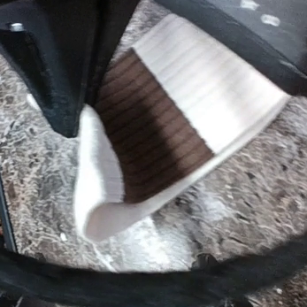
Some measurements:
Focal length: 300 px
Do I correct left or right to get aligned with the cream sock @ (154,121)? right
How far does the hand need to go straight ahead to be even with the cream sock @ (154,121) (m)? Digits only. 0.094
